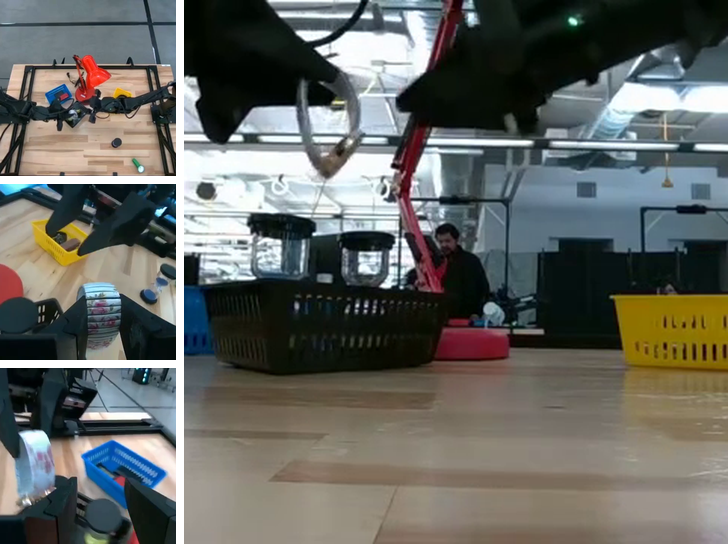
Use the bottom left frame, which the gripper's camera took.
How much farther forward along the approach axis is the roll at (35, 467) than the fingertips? 1.7 centimeters from the fingertips.
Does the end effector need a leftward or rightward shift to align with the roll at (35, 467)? Going by the photo, left.
